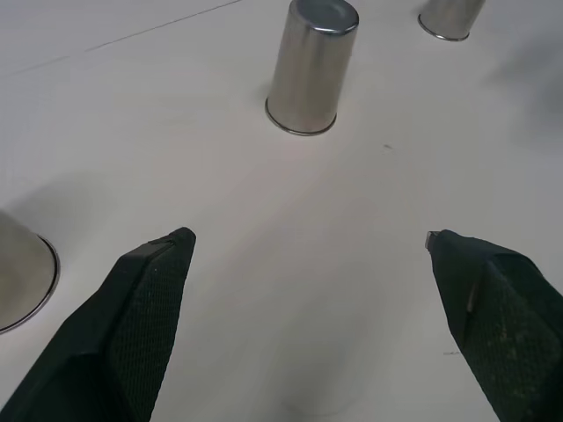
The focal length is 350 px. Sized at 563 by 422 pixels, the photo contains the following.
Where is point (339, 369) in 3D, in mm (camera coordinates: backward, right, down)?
(-170, 29, 78)

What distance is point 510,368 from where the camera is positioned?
0.214 feet

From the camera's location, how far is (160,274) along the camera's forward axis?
3.01 inches

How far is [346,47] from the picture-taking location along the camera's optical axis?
0.718 ft

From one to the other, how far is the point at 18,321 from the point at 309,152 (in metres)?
0.207

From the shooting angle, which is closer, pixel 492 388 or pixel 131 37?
pixel 492 388

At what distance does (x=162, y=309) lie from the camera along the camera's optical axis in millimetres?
77

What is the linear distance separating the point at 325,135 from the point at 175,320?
213 mm

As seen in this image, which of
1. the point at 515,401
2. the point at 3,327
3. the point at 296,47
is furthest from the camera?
the point at 296,47

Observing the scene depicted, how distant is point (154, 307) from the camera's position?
0.238ft

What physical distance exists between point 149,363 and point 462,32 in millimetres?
427

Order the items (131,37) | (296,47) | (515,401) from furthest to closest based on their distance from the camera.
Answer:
(131,37) > (296,47) > (515,401)

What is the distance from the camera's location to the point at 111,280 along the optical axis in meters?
0.069

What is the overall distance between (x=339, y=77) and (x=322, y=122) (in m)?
0.036

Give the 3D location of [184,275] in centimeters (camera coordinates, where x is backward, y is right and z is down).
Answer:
(-9.6, -2.7, 1.8)

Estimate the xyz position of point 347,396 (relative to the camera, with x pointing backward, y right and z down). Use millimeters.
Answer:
(-166, 32, 89)

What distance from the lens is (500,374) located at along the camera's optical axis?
68 millimetres

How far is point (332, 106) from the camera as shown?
25.5 cm

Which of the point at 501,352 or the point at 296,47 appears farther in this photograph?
the point at 296,47

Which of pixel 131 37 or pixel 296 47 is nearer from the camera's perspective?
pixel 296 47

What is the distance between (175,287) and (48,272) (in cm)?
14.5

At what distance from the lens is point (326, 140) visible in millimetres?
269
